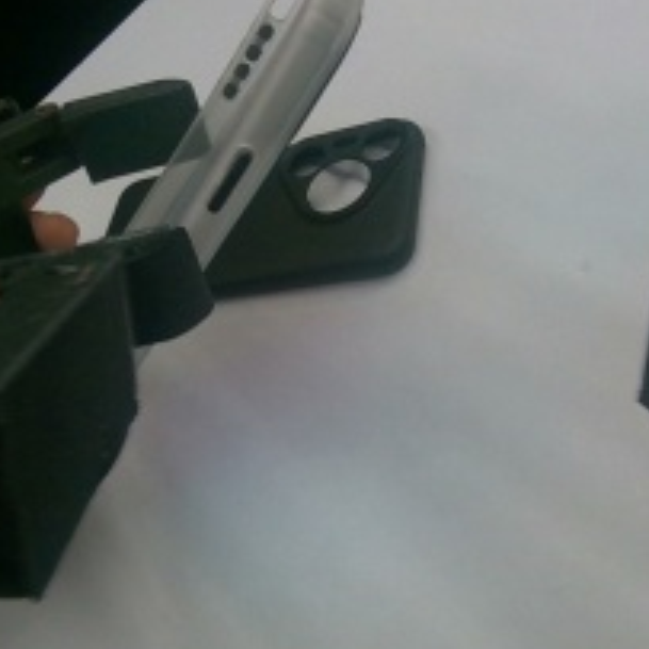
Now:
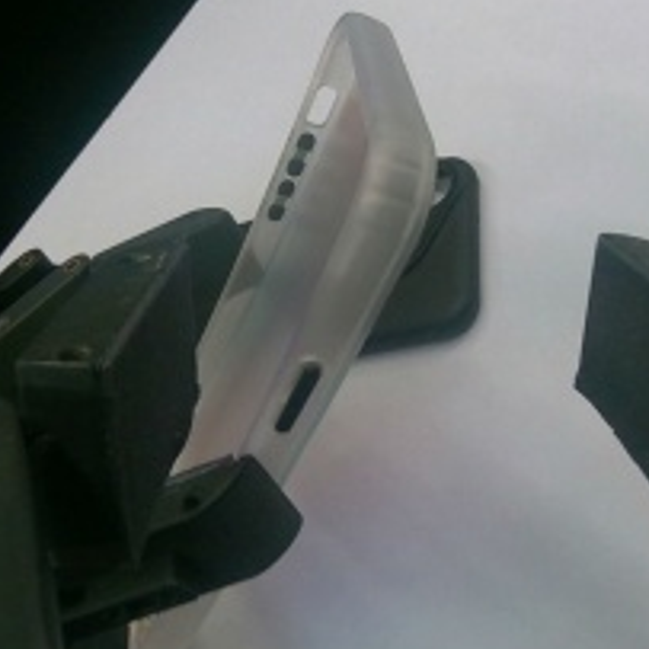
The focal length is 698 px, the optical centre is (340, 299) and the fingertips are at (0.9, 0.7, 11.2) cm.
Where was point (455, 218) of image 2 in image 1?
[399, 173]
